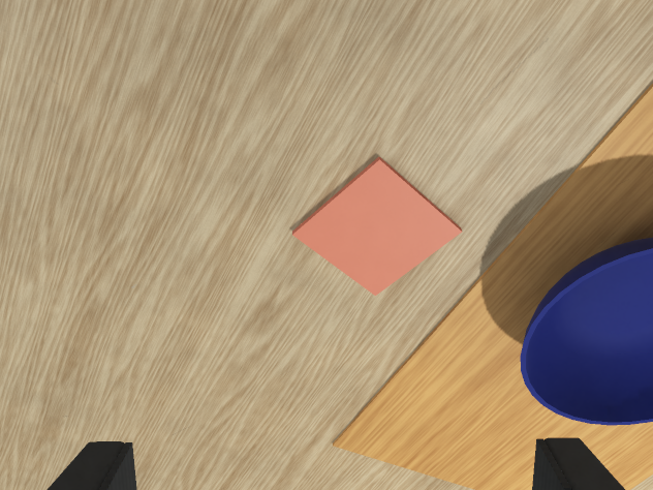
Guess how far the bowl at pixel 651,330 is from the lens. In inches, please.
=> 15.4 inches
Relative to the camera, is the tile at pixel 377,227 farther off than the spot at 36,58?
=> Yes
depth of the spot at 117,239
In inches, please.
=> 14.0 inches
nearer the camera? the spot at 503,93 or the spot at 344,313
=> The spot at 503,93
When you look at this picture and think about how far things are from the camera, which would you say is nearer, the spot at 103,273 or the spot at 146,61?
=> The spot at 146,61
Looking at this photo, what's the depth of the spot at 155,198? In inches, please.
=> 13.4 inches
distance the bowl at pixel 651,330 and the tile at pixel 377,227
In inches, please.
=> 7.3 inches
